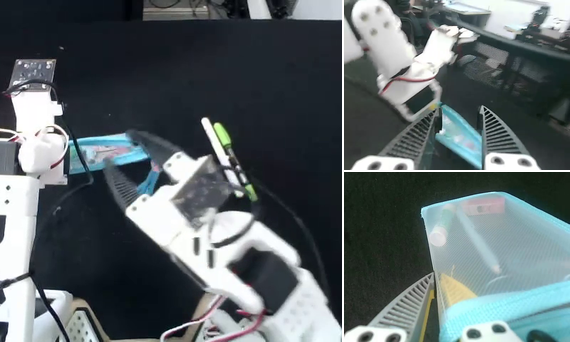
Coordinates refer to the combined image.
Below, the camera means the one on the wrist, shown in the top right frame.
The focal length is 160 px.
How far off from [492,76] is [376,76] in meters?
0.40

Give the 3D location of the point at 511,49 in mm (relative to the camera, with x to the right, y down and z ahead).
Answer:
(152, -103, 466)

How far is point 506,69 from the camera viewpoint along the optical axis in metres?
0.53

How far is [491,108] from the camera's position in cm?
46.3

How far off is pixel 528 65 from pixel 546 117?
0.16m

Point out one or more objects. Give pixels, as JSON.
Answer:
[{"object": "pouch", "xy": [458, 136]}]

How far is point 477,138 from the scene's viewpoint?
0.33 m

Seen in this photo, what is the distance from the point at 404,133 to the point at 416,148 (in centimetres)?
1.4

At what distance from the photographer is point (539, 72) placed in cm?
46.9

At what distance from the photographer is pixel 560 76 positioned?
437 millimetres

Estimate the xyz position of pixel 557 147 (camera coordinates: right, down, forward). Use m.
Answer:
(0.235, 0.149, 0.383)

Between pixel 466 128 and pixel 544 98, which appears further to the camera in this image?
pixel 544 98

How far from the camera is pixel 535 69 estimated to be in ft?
1.55

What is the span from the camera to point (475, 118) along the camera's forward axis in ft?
1.39

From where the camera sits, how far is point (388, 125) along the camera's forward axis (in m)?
0.38

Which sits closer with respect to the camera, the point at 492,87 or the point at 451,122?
the point at 451,122

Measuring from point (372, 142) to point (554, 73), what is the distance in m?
0.48

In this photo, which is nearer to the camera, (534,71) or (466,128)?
(466,128)
